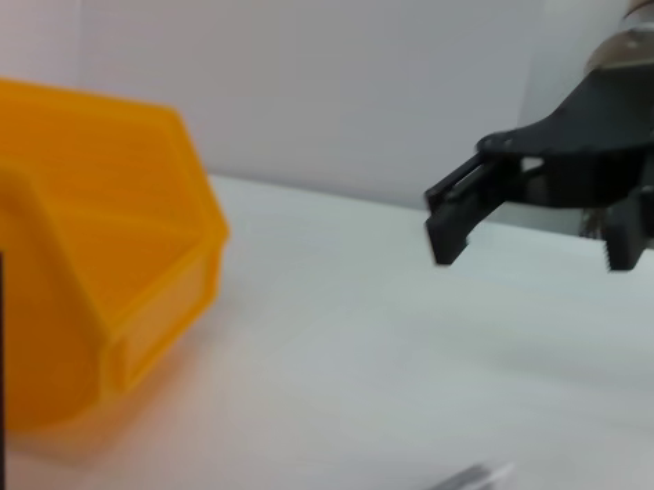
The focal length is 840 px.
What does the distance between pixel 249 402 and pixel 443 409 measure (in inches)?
3.74

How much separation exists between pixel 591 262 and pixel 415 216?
14.7cm

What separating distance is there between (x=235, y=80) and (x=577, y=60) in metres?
1.618

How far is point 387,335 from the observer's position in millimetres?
484

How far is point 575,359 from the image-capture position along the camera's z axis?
48.1cm

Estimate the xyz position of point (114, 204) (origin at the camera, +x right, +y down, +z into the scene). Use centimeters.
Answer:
(-11.0, -2.1, 43.9)

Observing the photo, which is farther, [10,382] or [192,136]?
[192,136]

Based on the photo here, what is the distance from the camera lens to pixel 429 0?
696mm

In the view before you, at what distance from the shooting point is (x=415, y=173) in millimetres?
740

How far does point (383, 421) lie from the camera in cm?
39.6

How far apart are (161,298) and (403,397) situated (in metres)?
0.133

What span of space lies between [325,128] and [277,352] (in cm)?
33.5

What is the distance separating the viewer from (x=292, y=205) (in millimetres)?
700

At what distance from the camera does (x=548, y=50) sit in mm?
2164

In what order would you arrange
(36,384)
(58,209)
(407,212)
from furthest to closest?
(407,212), (58,209), (36,384)

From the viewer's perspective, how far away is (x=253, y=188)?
2.400 feet

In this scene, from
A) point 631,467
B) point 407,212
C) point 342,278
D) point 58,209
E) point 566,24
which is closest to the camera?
point 631,467

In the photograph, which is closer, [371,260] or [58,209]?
[58,209]

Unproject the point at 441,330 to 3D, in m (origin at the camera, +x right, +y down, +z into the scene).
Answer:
(0.068, 0.051, 0.498)

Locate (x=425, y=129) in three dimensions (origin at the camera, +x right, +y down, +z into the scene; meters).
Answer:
(0.085, -0.100, 0.727)

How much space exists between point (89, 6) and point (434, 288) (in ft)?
1.362

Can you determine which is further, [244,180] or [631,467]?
[244,180]

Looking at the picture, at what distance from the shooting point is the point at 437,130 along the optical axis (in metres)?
0.726
